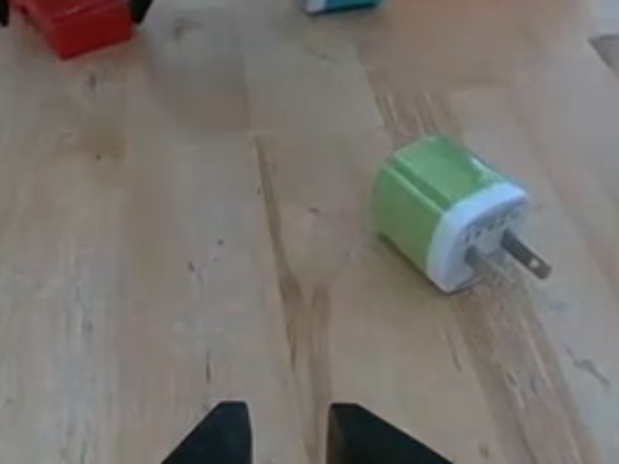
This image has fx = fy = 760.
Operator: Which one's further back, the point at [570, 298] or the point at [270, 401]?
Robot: The point at [570, 298].
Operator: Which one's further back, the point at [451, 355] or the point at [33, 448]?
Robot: The point at [451, 355].
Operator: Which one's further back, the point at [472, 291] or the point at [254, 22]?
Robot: The point at [254, 22].
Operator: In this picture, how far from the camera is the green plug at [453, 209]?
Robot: About 8.1 inches.
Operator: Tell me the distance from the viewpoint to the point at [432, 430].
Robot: About 7.4 inches.
